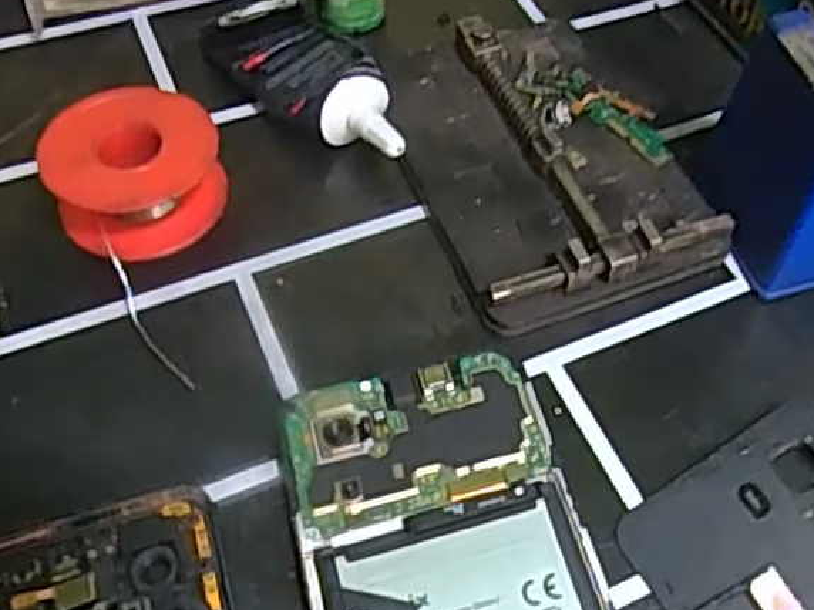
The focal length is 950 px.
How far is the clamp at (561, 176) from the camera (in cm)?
33.8
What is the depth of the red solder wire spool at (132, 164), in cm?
31.1
